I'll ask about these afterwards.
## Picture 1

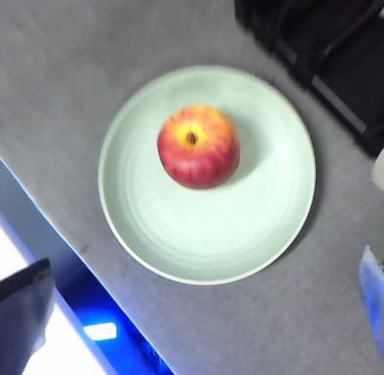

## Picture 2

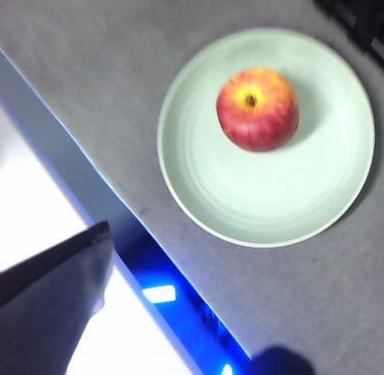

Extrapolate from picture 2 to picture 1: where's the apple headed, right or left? left
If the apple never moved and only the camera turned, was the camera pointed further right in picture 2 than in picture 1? no
